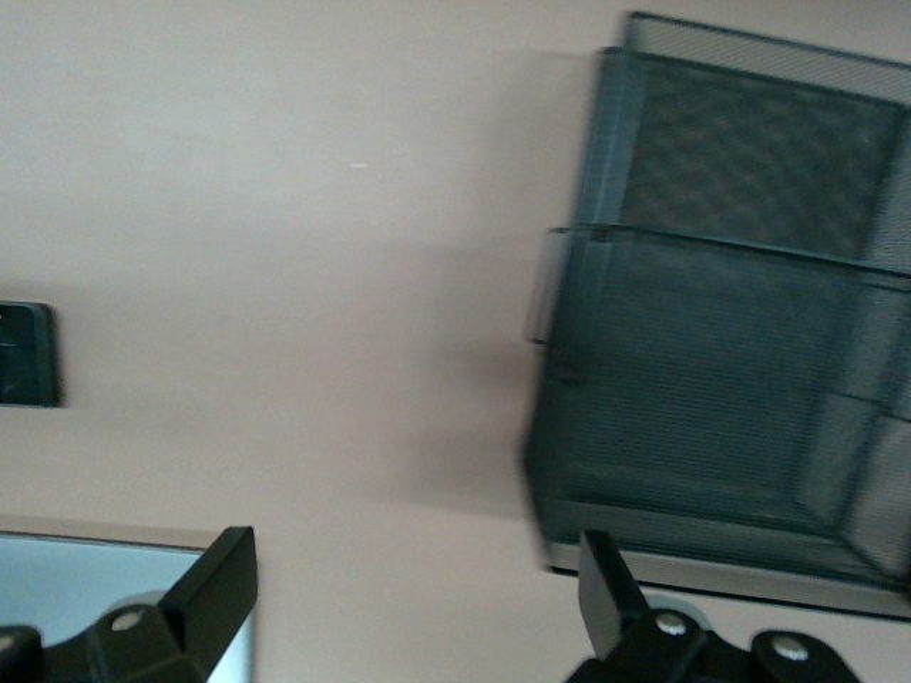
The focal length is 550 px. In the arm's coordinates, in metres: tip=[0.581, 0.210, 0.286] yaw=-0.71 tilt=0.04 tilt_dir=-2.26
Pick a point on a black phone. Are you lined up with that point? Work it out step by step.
Black phone: at (24, 356)
Spot straight below the gripper: (442, 360)
Offset right in the image ≈ -0.336 m
Offset up in the image ≈ 0.009 m
Image right, in the arm's axes = (cos(yaw), sin(yaw)) = (cos(-0.71), sin(-0.71)) = (0.758, -0.652)
Image up, in the arm's axes = (-sin(yaw), cos(yaw)) = (0.652, 0.758)
Move = offset right × image right + offset up × image up = -0.336 × (0.758, -0.652) + 0.009 × (0.652, 0.758) = (-0.249, 0.226) m
Target = tip + move = (0.581, 0.210) + (-0.249, 0.226) = (0.332, 0.436) m
Length of the move = √((-0.249)² + 0.226²) = 0.336 m
Lined up (within 0.02 m)? 0.336 ≥ 0.02, so no
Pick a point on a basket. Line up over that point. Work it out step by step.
Basket: at (728, 370)
Spot straight below the gripper: (442, 360)
Offset right in the image ≈ 0.226 m
Offset up in the image ≈ -0.007 m
Image right, in the arm's axes = (cos(yaw), sin(yaw)) = (cos(-0.71), sin(-0.71)) = (0.758, -0.652)
Image up, in the arm's axes = (-sin(yaw), cos(yaw)) = (0.652, 0.758)
Move = offset right × image right + offset up × image up = 0.226 × (0.758, -0.652) + (-0.007) × (0.652, 0.758) = (0.167, -0.153) m
Target = tip + move = (0.581, 0.210) + (0.167, -0.153) = (0.748, 0.057) m
Length of the move = √(0.167² + (-0.153)²) = 0.226 m
Lined up before the move (within 0.02 m)? 0.226 ≥ 0.02, so no
